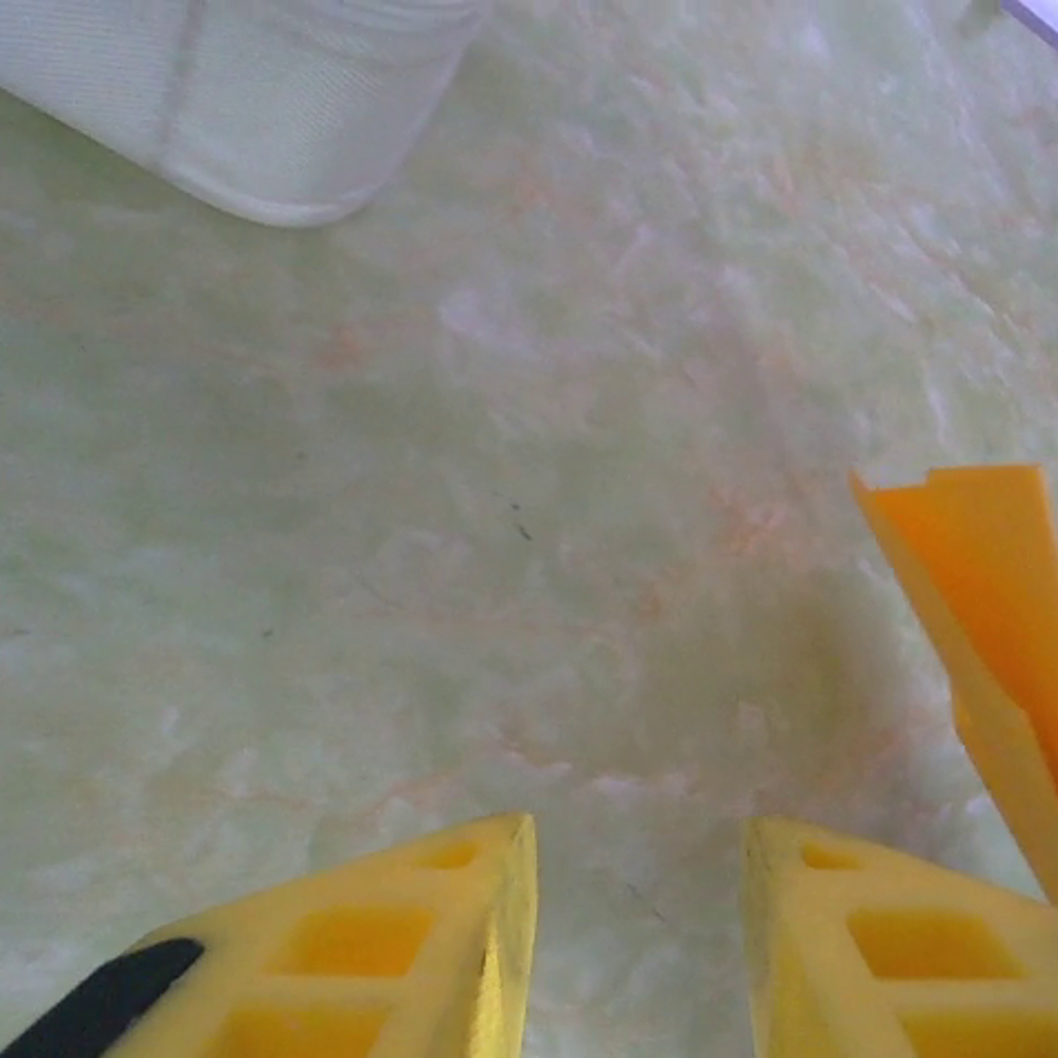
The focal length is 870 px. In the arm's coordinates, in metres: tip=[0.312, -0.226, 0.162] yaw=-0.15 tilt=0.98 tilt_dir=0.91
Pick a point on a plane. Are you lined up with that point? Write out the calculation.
Plane: at (1005, 644)
Spot straight below the gripper: (284, 795)
Error right in the image ~ 0.169 m
Error up in the image ~ 0.043 m
Image right, in the arm's axes = (cos(yaw), sin(yaw)) = (cos(-0.15), sin(-0.15)) = (0.989, -0.149)
Image up, in the arm's axes = (-sin(yaw), cos(yaw)) = (0.149, 0.989)
Move = error right * image right + error up * image up = 0.169 * (0.989, -0.149) + 0.043 * (0.149, 0.989) = (0.174, 0.017) m
Target = tip + move = (0.312, -0.226) + (0.174, 0.017) = (0.486, -0.209) m
Length of the move = sqrt(0.174**2 + 0.017**2) = 0.175 m
Lined up (within 0.02 m)? 0.175 >= 0.02, so no
